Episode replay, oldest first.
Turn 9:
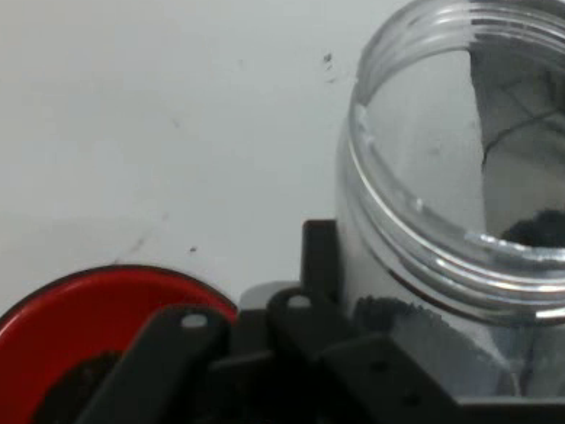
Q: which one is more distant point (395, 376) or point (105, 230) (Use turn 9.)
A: point (105, 230)
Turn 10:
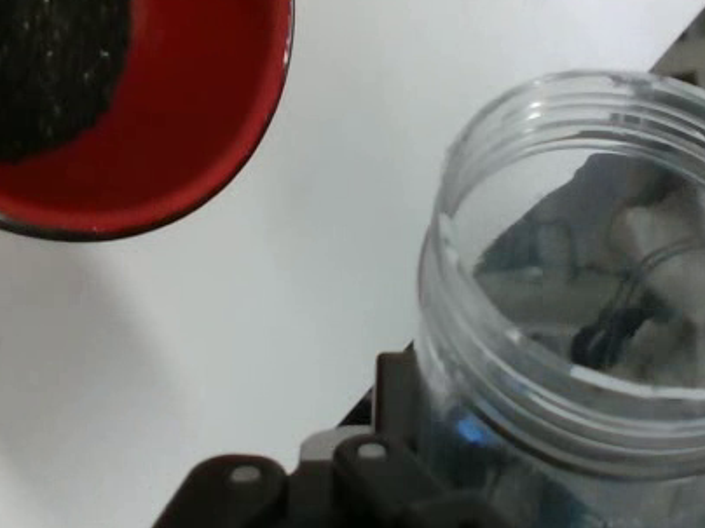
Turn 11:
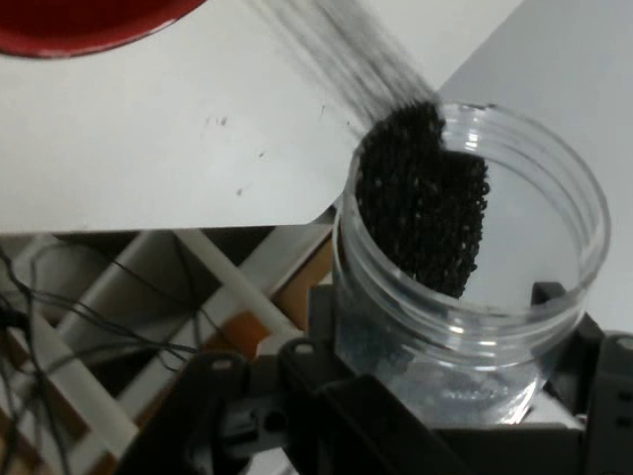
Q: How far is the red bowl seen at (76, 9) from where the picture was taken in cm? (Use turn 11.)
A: 22.9
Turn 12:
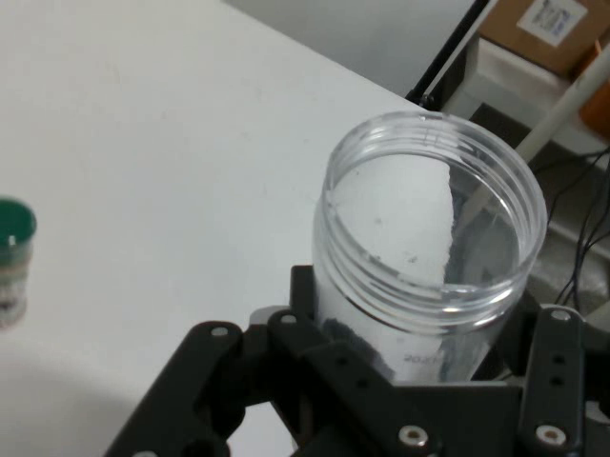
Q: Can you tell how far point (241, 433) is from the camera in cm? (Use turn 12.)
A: 43.3
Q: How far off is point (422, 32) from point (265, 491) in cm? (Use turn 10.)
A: 36.5
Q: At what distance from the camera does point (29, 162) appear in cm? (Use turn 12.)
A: 50.7
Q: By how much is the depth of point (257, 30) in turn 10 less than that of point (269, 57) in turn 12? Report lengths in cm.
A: 39.1
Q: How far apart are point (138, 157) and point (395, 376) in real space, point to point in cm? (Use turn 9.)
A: 47.1
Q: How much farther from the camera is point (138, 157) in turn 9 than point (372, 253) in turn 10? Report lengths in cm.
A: 11.9
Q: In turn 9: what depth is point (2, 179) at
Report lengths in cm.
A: 55.9
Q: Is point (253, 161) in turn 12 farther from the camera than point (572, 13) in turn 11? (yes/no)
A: No
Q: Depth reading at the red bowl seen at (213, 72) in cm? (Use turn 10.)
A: 34.4
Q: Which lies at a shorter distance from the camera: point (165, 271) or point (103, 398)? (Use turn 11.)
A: point (103, 398)
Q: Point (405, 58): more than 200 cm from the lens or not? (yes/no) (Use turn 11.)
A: No
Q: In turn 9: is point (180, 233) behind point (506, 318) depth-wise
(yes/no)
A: Yes
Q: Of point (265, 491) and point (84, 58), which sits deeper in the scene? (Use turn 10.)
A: point (84, 58)
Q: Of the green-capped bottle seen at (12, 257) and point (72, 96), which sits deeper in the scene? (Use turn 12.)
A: point (72, 96)
